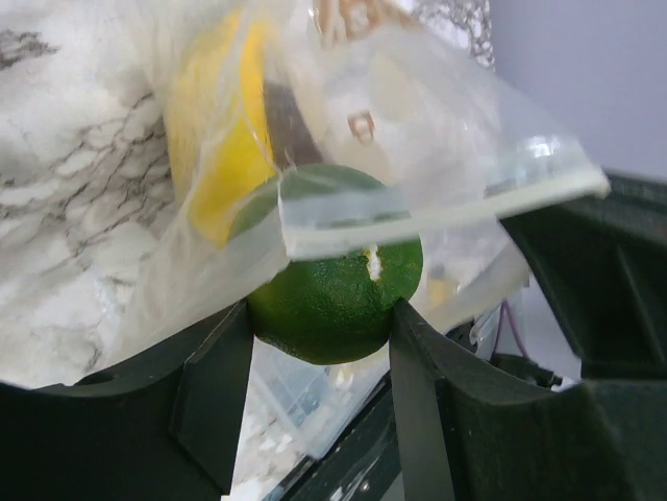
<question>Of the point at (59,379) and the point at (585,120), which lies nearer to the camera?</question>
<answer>the point at (59,379)</answer>
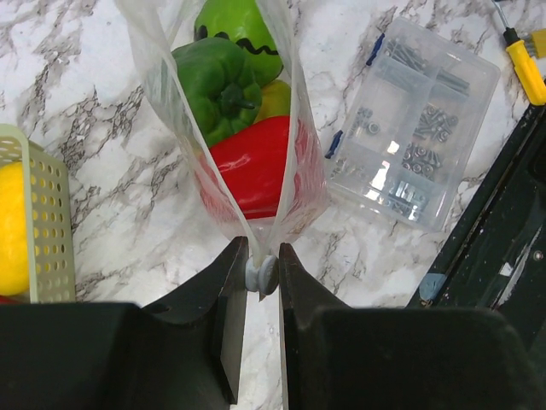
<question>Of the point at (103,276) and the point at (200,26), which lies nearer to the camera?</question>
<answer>the point at (200,26)</answer>
